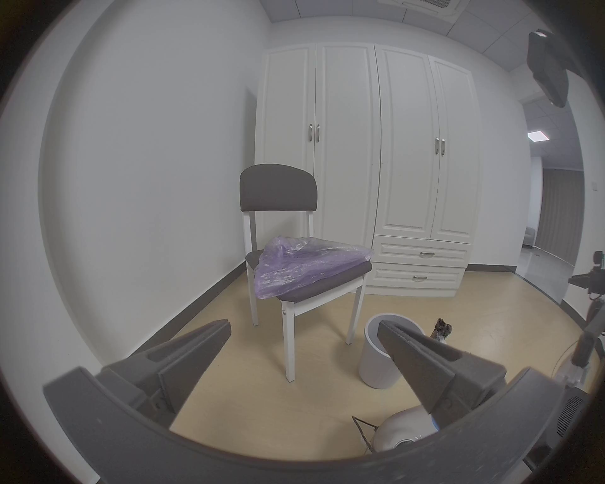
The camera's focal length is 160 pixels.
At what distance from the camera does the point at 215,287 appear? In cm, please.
102.1 cm.
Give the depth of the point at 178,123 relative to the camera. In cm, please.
58.1 cm.
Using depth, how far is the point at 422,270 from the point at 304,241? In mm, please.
920 mm.
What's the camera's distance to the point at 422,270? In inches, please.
38.3 in.
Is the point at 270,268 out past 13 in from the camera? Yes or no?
Yes.
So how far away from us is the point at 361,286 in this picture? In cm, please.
60.5 cm.
